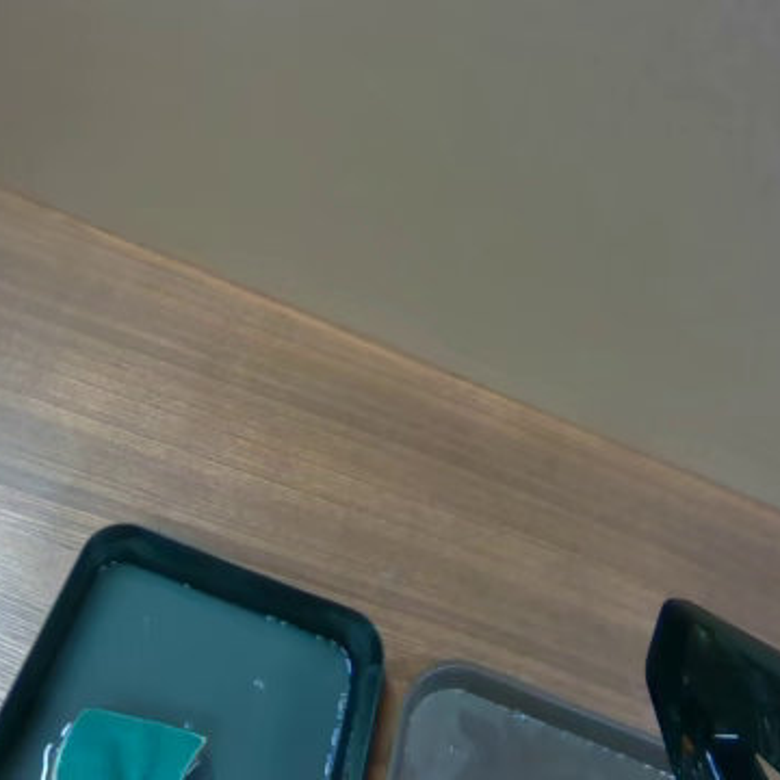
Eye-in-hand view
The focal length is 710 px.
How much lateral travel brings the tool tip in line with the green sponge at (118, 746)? Just about 0.091 metres to the left.
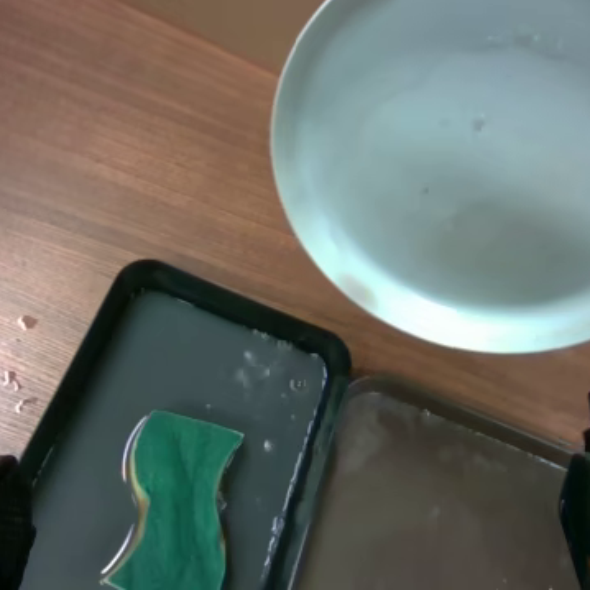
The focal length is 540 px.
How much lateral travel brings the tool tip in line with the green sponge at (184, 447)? Just about 0.076 metres to the left.
